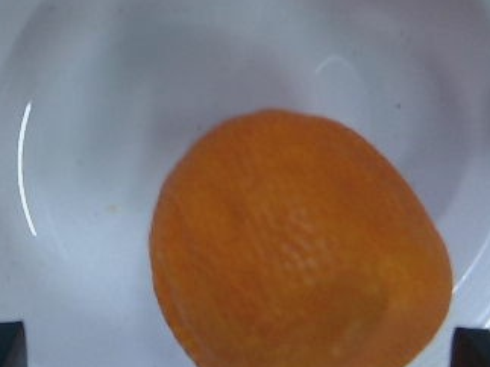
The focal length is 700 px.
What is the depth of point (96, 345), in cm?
23.4
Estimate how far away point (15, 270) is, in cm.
21.7
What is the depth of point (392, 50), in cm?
19.9
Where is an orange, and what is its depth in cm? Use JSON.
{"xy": [301, 266], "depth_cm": 15.9}
